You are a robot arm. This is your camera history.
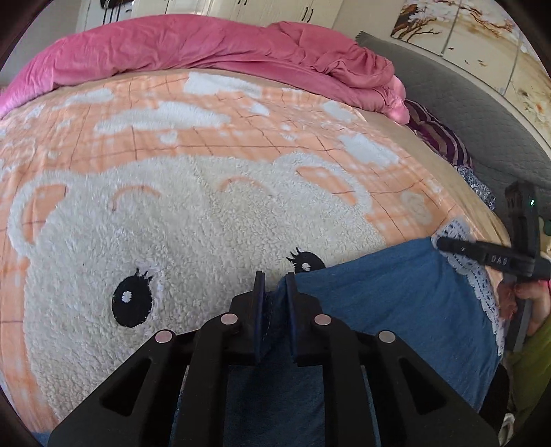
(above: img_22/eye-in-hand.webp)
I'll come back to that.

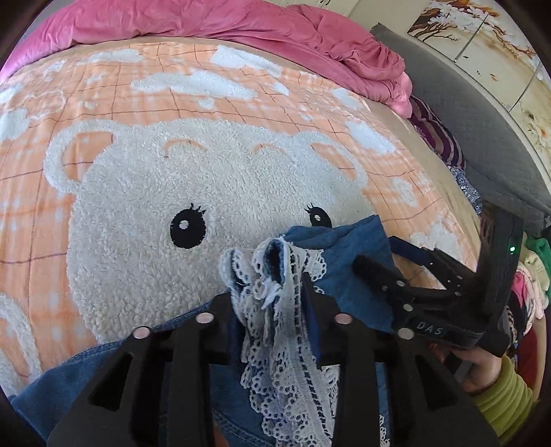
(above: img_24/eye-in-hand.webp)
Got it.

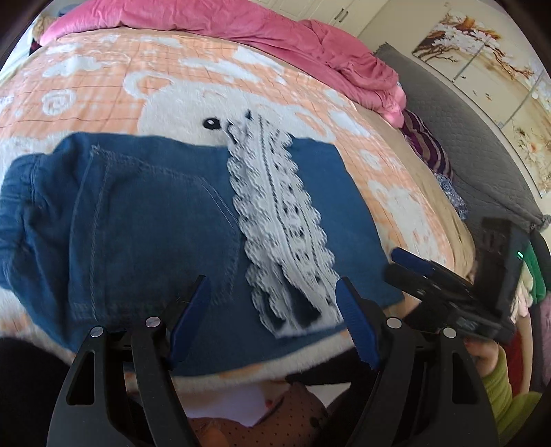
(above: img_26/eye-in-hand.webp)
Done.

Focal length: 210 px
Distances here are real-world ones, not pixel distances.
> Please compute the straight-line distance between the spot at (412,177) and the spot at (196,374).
0.703 meters
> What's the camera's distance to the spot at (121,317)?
0.085 meters
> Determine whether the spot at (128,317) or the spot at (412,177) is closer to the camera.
the spot at (128,317)
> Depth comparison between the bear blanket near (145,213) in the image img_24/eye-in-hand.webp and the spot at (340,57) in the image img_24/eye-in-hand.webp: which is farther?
the spot at (340,57) in the image img_24/eye-in-hand.webp
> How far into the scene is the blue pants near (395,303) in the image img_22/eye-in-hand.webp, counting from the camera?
0.129 meters
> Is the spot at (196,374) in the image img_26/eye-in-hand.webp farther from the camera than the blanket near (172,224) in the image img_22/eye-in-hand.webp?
nope
